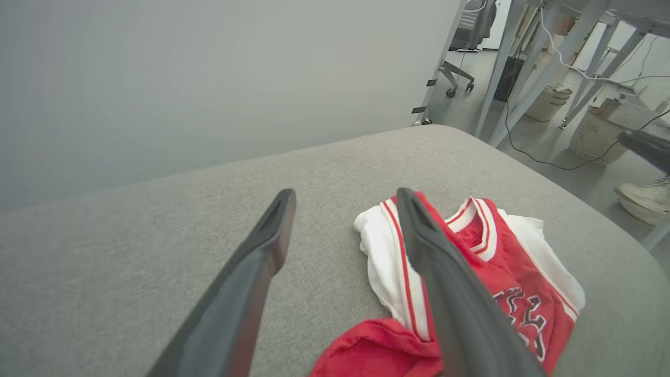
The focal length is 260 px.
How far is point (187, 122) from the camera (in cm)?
51.3
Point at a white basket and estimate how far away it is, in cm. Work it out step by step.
Pixel: (596, 132)
Edge pixels: (586, 159), (611, 122)
Size in pixels = √((611 − 586)² + (159 − 122)²) = 45 px
True size ≈ 26.0 cm
Distance = focal length × true size / size in pixels = 260 × 26.0 / 45 = 150.2 cm
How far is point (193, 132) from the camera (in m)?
0.533
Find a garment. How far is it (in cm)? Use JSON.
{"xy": [526, 279], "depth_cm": 25.6}
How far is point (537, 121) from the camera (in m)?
2.011
